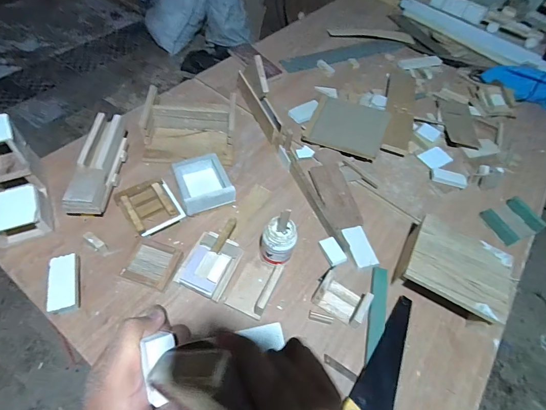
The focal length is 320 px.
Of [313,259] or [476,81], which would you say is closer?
[313,259]

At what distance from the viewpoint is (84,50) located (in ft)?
7.74

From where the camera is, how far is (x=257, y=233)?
0.84 metres

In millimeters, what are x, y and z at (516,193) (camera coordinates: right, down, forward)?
(756, -36, 985)

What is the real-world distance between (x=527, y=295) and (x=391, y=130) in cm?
140.3

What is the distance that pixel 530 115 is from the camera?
119.0 centimetres

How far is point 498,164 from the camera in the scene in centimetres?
108.7

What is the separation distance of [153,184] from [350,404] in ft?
2.20

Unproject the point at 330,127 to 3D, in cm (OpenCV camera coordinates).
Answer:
(18.9, -25.2, 105.0)

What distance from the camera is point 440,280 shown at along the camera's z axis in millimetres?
711

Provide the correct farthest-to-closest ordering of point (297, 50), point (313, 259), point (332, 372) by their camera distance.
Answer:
point (297, 50) > point (313, 259) > point (332, 372)

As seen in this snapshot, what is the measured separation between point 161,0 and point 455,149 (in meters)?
2.31

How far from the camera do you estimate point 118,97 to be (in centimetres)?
200.4

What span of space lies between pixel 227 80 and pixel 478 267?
97.9 centimetres

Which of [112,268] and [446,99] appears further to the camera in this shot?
[446,99]

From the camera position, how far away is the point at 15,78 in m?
2.10

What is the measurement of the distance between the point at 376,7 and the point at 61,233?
1.71 meters

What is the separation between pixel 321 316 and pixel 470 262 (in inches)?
14.53

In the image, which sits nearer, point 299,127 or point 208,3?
point 299,127

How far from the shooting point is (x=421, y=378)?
2.239 ft

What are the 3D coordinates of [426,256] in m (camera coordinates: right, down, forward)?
(0.353, 0.119, 0.733)

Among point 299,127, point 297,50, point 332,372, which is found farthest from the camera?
point 297,50

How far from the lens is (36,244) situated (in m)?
0.76
